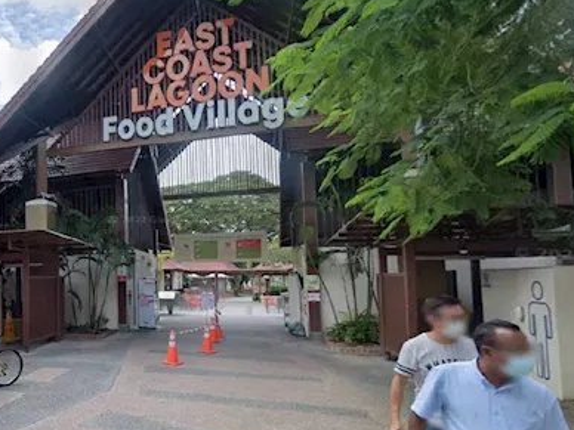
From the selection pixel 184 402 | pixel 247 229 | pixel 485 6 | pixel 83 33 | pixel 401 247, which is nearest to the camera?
pixel 485 6

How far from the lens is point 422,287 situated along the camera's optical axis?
392 inches

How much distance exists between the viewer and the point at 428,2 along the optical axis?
299 centimetres

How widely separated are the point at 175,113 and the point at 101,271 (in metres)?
6.36

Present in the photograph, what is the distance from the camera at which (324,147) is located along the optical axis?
1537cm

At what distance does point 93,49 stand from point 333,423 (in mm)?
10977

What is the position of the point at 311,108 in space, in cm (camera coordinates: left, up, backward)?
(-18, 81, -423)

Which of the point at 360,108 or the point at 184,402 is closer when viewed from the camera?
the point at 360,108

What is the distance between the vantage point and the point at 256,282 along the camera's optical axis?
45854 millimetres

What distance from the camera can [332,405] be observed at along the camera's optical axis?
7358 millimetres

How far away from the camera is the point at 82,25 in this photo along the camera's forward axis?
40.7 feet

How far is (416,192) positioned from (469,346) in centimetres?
115

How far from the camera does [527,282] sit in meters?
8.18

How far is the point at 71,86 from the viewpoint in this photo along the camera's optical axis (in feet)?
45.7

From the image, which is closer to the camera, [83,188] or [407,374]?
[407,374]

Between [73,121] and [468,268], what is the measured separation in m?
10.4

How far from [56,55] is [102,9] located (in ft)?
5.10

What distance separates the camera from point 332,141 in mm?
15102

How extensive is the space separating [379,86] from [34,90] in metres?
11.4

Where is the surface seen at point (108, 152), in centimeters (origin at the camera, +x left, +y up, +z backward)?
(590, 206, -1748)

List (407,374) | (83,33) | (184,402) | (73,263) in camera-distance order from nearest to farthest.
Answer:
1. (407,374)
2. (184,402)
3. (83,33)
4. (73,263)

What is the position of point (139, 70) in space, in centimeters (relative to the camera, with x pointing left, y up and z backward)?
(372, 367, -1346)
